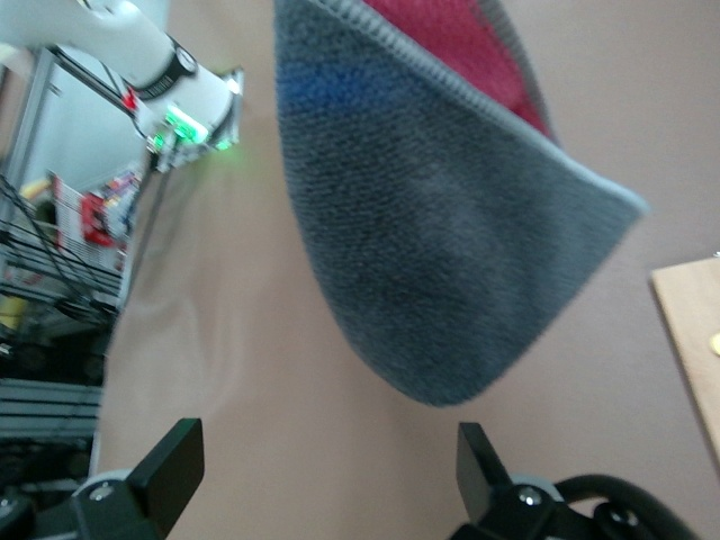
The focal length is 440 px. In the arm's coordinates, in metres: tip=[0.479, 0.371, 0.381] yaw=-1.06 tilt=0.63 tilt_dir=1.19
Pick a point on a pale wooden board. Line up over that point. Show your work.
Pale wooden board: pixel (686, 287)
Spot straight below the gripper: (493, 431)
Offset right in the picture: about 0.214 m
Offset up in the picture: about 0.135 m
Picture right, in the arm's axes = (cos(yaw), sin(yaw)) = (cos(-1.06), sin(-1.06)) = (0.489, -0.872)
Picture up, in the arm's axes = (-sin(yaw), cos(yaw)) = (0.872, 0.489)
Move = offset right * picture right + offset up * picture up = 0.214 * (0.489, -0.872) + 0.135 * (0.872, 0.489) = (0.222, -0.121) m
Target = tip + move = (0.479, 0.371) + (0.222, -0.121) = (0.701, 0.250) m
Length of the move = sqrt(0.222^2 + (-0.121)^2) = 0.253 m
Already lined up (within 0.02 m)? 0.253 >= 0.02, so no
